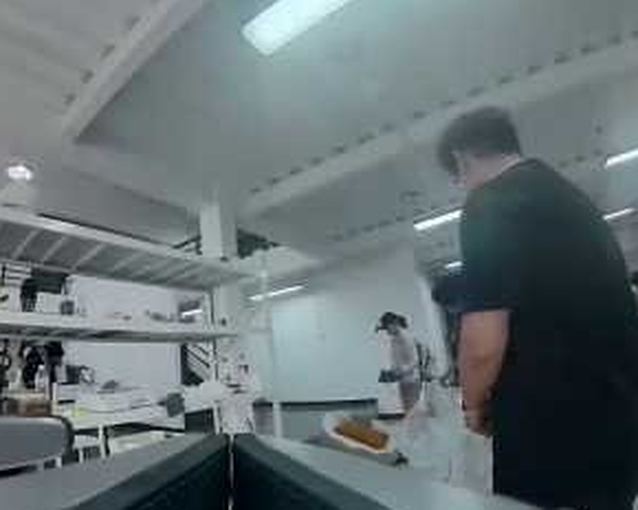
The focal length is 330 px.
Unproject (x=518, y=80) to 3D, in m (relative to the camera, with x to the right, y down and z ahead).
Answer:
(1.604, -1.348, 2.416)

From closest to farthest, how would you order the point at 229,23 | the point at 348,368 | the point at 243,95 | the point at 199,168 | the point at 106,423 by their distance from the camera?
the point at 106,423 → the point at 229,23 → the point at 243,95 → the point at 199,168 → the point at 348,368

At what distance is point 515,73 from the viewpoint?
2383 mm

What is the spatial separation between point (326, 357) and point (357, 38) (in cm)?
513.3

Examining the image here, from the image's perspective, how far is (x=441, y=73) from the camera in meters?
2.31

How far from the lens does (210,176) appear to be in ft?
9.86

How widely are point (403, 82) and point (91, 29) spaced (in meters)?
2.06

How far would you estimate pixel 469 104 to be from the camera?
2.58 meters

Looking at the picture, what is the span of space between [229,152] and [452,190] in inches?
109.73

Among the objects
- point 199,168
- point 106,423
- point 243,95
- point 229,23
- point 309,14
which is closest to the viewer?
point 106,423

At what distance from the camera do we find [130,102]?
1.93 meters

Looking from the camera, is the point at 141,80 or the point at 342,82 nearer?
the point at 141,80

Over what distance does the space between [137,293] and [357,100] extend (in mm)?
4516

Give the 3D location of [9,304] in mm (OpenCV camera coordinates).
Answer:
(-1459, 226, 1149)

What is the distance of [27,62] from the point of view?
1.35 meters

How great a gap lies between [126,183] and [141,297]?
320.2cm

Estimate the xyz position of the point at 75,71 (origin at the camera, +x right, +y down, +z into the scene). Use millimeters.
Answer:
(-1408, -1174, 1550)

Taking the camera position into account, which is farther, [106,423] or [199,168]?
[199,168]

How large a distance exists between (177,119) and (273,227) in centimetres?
187.1

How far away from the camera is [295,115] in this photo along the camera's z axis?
2475mm

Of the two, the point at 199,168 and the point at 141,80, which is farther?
the point at 199,168

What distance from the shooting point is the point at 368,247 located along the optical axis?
516.7 cm

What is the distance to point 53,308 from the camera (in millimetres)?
1485
